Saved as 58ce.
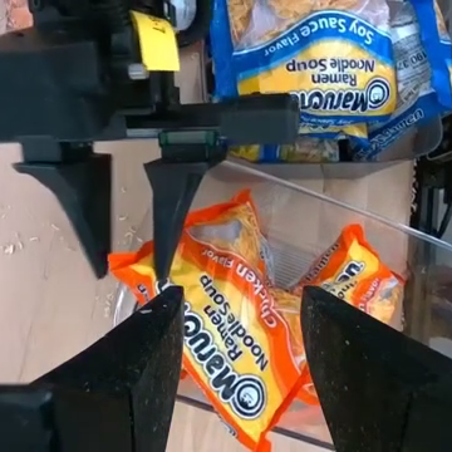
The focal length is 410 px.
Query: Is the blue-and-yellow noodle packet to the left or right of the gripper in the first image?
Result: right
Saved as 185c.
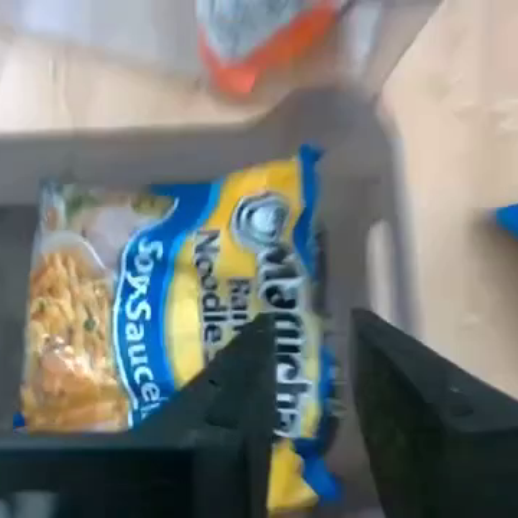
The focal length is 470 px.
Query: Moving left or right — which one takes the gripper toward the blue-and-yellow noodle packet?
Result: left
